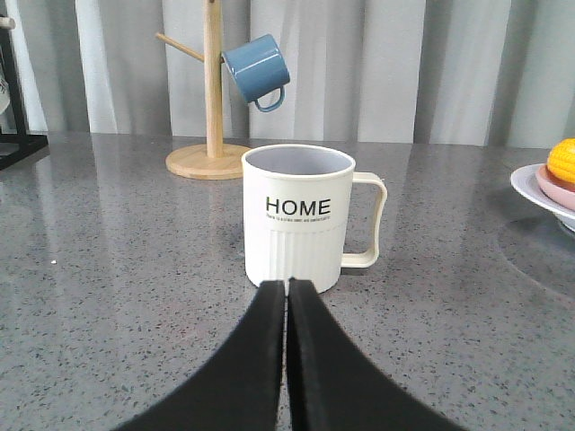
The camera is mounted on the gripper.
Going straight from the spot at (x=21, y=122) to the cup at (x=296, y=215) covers 49 cm.
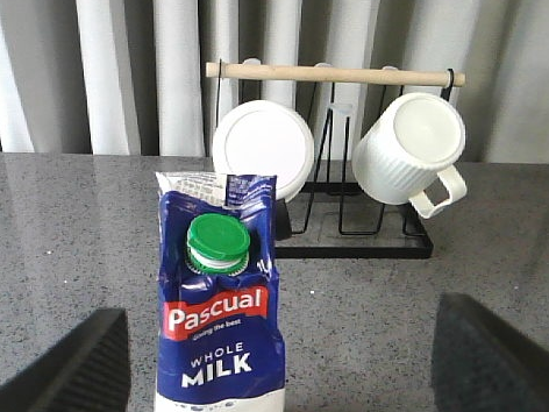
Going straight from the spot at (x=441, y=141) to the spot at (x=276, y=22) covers 25 cm.
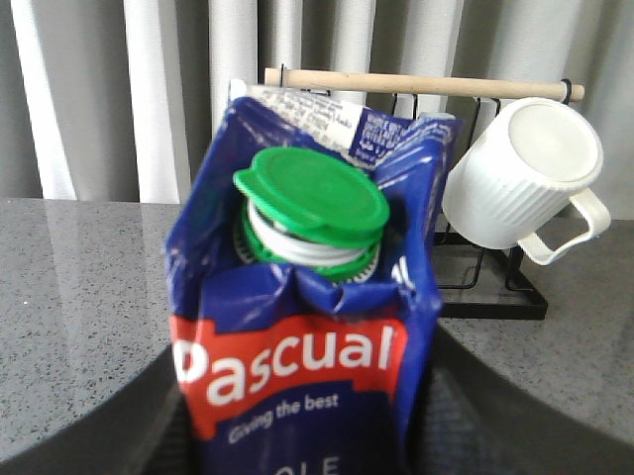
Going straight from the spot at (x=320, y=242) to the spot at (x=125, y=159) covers 53 cm.
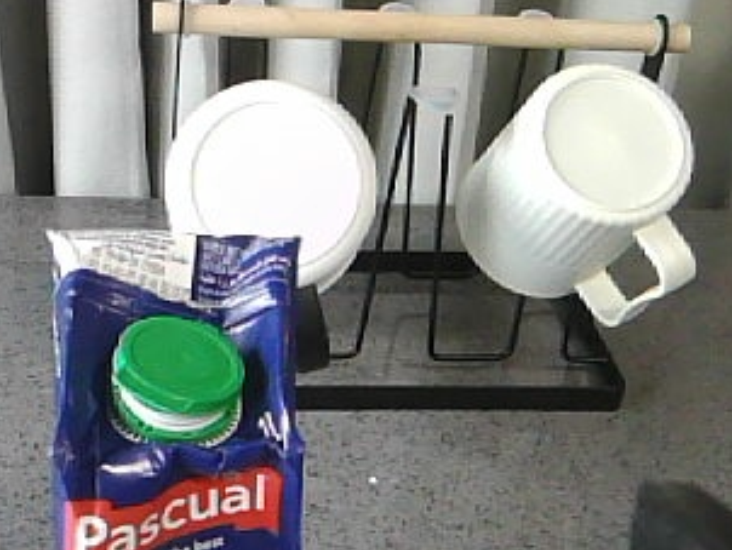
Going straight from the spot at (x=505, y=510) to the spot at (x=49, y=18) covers 37 cm.
